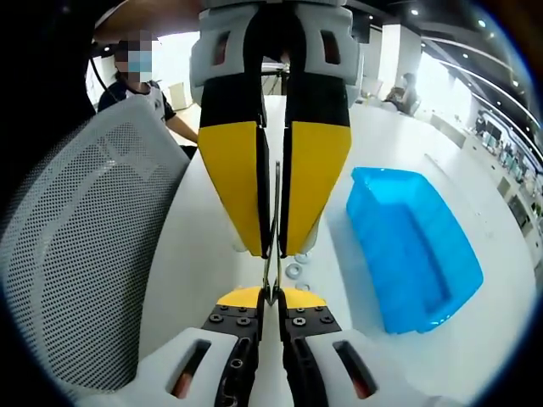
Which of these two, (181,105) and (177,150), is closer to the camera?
(177,150)

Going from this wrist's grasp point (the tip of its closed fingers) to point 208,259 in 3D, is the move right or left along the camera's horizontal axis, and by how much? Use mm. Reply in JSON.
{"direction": "left", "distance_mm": 65}

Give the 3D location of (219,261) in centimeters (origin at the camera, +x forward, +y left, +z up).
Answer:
(15.4, 5.0, -5.0)

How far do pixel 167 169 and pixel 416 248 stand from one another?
0.355 metres

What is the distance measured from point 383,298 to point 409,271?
0.140 ft

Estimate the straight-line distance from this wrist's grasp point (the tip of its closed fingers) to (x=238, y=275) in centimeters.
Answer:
4.0

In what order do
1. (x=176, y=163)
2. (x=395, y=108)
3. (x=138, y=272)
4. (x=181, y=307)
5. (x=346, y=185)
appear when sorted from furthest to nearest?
(x=395, y=108) > (x=176, y=163) > (x=346, y=185) > (x=138, y=272) > (x=181, y=307)

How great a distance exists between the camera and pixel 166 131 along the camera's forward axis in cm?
23.1

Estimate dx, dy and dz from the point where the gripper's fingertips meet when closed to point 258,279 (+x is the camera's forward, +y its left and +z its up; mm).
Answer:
(18, 17, 1)

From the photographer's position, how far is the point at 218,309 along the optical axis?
75 mm

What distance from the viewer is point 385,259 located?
0.400 feet

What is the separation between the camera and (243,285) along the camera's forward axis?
140 mm

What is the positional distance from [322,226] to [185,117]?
3388 mm

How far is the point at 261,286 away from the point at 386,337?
0.122 m

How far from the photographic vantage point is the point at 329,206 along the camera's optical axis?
0.206 metres

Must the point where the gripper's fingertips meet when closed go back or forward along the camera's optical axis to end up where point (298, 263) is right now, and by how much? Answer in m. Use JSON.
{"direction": "forward", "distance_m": 0.030}

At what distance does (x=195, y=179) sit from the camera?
0.784 ft

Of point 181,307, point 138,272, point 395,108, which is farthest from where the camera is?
point 395,108

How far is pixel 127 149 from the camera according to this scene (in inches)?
6.61

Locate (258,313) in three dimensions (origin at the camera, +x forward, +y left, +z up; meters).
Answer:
(0.077, 0.007, -0.052)

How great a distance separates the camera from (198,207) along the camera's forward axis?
0.202 metres

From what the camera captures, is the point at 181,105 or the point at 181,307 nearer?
the point at 181,307

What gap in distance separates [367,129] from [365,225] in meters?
0.383

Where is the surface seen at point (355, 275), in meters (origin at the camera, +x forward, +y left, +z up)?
(0.145, -0.075, -0.062)

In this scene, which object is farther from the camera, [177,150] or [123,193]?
[177,150]

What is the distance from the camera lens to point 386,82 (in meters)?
2.389

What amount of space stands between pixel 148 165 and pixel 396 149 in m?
0.493
